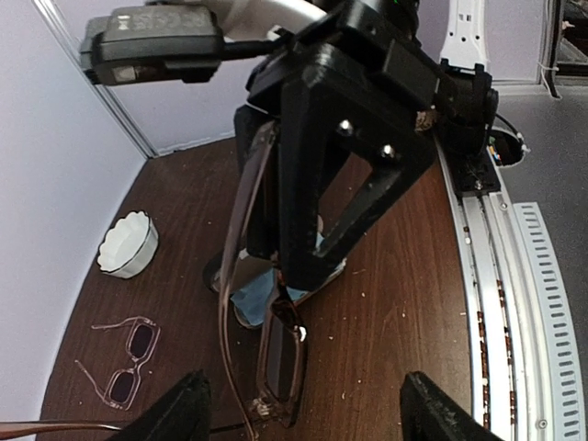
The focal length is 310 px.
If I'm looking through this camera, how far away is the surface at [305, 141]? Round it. roughly 10 centimetres
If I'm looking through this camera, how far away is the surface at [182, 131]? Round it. roughly 76 centimetres
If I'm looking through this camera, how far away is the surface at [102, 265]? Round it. roughly 49 centimetres
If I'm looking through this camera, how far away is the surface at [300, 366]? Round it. roughly 13 centimetres
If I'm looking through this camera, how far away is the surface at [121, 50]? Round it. roughly 8 centimetres
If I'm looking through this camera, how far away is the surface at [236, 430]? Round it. roughly 30 centimetres
